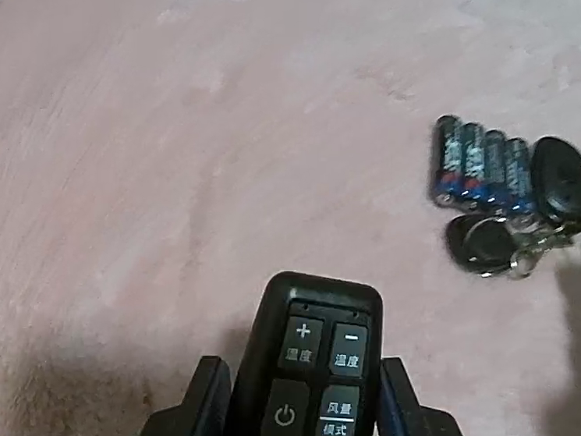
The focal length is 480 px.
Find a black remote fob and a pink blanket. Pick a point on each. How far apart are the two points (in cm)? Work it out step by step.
Black remote fob: pixel (298, 432), depth: about 9.7 cm
Pink blanket: pixel (7, 267), depth: about 16.0 cm
Offset in the image plane: about 11.9 cm
Depth offset = 16.0 - 9.7 = 6.3 cm
Distance = sqrt(offset in the image plane^2 + depth offset^2) = sqrt(11.9^2 + 6.3^2) = 13.5 cm
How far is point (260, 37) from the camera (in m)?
0.239
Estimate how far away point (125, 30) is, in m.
0.231
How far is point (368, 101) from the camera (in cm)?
22.6
